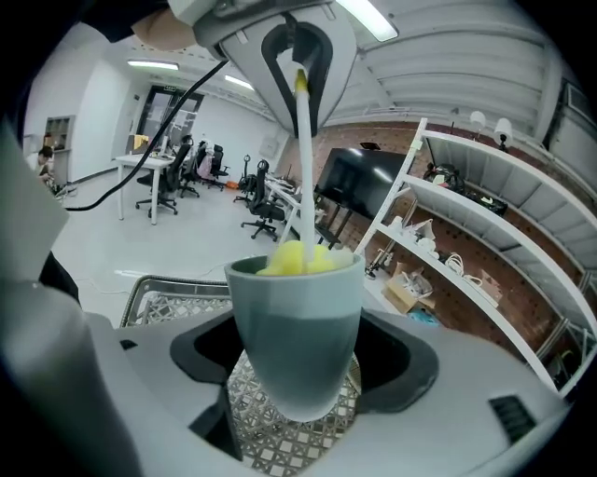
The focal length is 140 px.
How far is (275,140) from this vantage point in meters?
4.16

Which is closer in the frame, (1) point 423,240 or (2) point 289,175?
(1) point 423,240

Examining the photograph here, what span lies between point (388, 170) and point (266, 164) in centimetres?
164.0

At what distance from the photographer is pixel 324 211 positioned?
7.452ft

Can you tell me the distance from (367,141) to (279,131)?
3.58 metres

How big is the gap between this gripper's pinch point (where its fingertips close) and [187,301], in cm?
39.0

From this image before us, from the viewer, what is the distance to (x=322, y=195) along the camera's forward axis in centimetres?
188.5

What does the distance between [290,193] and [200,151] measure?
1.93 metres

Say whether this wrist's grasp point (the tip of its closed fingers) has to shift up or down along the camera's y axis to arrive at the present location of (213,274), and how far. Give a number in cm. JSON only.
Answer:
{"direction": "down", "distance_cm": 29.0}

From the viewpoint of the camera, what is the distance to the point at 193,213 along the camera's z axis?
1978 mm

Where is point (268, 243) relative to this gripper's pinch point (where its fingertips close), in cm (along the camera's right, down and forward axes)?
(-47.6, 1.6, 204.8)

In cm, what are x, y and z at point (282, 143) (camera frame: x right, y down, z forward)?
(-59.1, -330.4, 430.7)

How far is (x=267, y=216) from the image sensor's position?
83.67 inches

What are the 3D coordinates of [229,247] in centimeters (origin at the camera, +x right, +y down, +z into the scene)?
(-88.4, 10.4, 168.7)

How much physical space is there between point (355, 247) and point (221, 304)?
5.724 feet

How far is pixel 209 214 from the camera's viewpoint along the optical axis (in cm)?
217.9

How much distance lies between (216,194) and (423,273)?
4268 mm

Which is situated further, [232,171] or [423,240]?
[232,171]

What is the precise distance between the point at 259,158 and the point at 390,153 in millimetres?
4326

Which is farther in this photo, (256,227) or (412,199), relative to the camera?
(256,227)

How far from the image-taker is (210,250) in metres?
1.49

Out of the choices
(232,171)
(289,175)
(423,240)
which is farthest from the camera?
(232,171)

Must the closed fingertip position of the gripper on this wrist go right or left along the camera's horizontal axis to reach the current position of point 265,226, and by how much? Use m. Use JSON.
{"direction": "left", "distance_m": 0.572}

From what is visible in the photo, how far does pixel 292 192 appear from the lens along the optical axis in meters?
2.59

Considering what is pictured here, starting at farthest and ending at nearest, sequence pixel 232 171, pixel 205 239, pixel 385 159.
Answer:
1. pixel 232 171
2. pixel 205 239
3. pixel 385 159

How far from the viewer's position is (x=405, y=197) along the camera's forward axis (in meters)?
1.33

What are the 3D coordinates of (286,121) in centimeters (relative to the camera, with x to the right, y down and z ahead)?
(-0.9, -8.9, 8.8)
